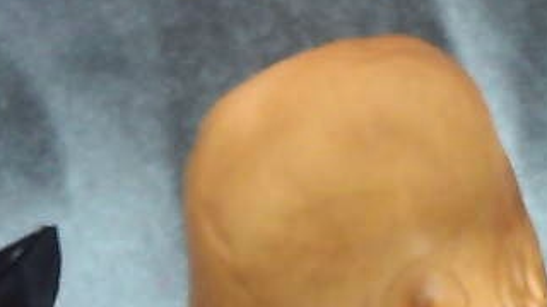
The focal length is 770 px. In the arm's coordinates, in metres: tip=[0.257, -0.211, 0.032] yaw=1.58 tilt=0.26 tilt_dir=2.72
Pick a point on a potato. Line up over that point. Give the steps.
Potato: at (370, 302)
Where the gripper would land: (323, 248)
Gap right in the picture ≈ 0.003 m
Gap up in the picture ≈ 0.003 m
Picture right, in the arm's axes = (cos(yaw), sin(yaw)) = (cos(1.58), sin(1.58)) = (-0.009, 1.000)
Picture up, in the arm's axes = (-sin(yaw), cos(yaw)) = (-1.000, -0.009)
Move = gap right × picture right + gap up × picture up = 0.003 × (-0.009, 1.000) + 0.003 × (-1.000, -0.009) = (-0.003, 0.003) m
New position = tip + move = (0.257, -0.211) + (-0.003, 0.003) = (0.254, -0.208) m
Length of the move = √((-0.003)² + 0.003²) = 0.004 m
Lined up before moving (within 0.02 m)? 0.004 < 0.02, so yes
